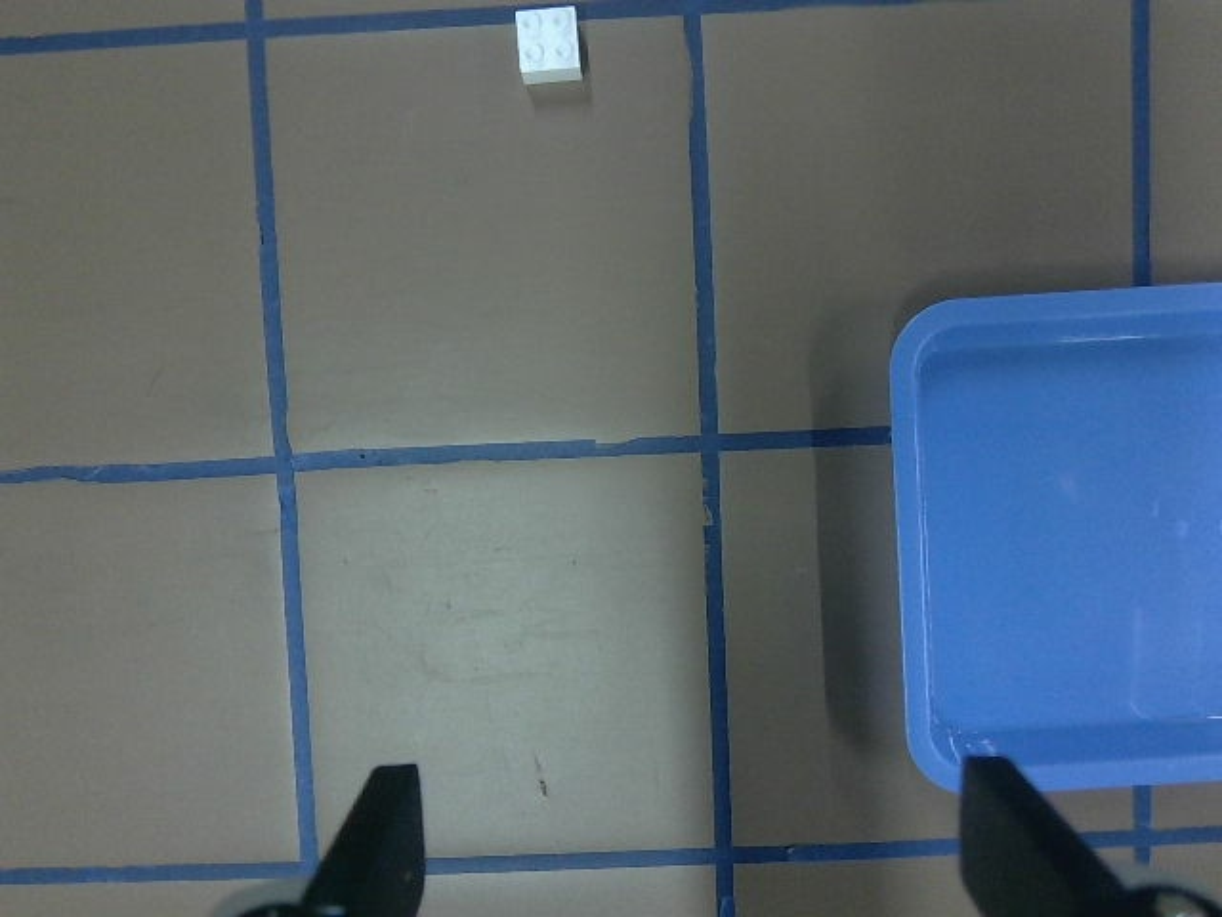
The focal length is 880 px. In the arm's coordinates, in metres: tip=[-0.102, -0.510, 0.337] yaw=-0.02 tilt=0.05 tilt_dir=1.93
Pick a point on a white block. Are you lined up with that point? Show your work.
White block: at (548, 52)
Where the gripper would land: (650, 528)
Gap right in the picture ≈ -0.053 m
Gap up in the picture ≈ 0.260 m
Picture right, in the arm's axes = (cos(yaw), sin(yaw)) = (cos(-0.02), sin(-0.02)) = (1.000, -0.020)
Picture up, in the arm's axes = (-sin(yaw), cos(yaw)) = (0.020, 1.000)
Move = gap right × picture right + gap up × picture up = -0.053 × (1.000, -0.020) + 0.260 × (0.020, 1.000) = (-0.048, 0.261) m
New position = tip + move = (-0.102, -0.510) + (-0.048, 0.261) = (-0.150, -0.249) m
Length of the move = √((-0.048)² + 0.261²) = 0.265 m
Lined up (within 0.02 m)? 0.265 ≥ 0.02, so no
